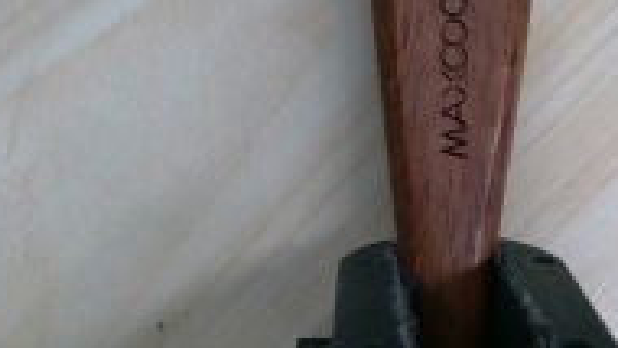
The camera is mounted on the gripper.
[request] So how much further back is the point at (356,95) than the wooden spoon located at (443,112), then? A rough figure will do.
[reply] 3 centimetres
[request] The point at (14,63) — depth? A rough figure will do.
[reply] 12 centimetres
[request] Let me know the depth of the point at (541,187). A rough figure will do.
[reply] 12 centimetres
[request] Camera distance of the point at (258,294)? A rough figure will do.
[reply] 11 centimetres
